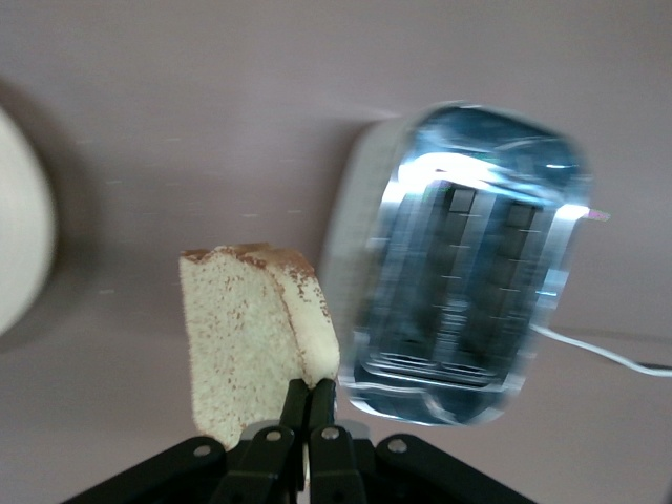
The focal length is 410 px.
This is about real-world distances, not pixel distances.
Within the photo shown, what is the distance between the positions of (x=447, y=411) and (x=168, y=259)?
1.044 feet

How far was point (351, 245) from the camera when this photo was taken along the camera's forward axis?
0.352 m

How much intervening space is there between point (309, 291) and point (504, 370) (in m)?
0.238

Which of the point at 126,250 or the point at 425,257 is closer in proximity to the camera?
the point at 425,257

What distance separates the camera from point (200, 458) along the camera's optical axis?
10.4 centimetres

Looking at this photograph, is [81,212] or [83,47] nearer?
[83,47]

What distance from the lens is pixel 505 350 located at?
32.7 cm

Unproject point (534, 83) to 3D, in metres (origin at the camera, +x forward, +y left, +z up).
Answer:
(0.458, -0.224, 0.194)

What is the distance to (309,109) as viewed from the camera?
427mm

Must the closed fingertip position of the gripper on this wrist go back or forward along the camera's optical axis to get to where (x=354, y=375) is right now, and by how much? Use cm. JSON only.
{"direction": "forward", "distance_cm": 14.2}

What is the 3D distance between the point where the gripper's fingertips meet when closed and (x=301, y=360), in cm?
2.2

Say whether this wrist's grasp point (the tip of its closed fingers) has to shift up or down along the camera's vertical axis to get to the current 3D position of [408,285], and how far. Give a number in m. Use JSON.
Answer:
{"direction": "up", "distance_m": 0.036}

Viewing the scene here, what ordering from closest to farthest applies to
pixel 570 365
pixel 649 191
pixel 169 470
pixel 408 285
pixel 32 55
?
1. pixel 169 470
2. pixel 408 285
3. pixel 32 55
4. pixel 649 191
5. pixel 570 365

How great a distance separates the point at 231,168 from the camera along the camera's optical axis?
42.8 centimetres

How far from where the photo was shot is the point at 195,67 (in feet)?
1.316

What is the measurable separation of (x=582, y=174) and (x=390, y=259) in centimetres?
15.6

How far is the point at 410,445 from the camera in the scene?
10.7 centimetres

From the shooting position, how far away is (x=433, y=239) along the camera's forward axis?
304 millimetres

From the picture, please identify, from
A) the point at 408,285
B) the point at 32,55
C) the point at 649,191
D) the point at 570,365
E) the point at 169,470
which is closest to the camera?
the point at 169,470

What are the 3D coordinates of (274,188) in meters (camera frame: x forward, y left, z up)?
(0.439, 0.069, 0.070)

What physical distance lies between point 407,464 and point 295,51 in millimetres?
410

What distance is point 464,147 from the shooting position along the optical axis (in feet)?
0.913

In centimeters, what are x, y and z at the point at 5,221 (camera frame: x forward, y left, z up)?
(37.8, 31.3, 3.1)

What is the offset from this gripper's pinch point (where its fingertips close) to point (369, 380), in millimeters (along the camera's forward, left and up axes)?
(145, -34, -37)

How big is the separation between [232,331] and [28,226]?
32.7 cm

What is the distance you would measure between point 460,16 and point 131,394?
21.95 inches

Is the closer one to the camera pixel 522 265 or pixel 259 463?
pixel 259 463
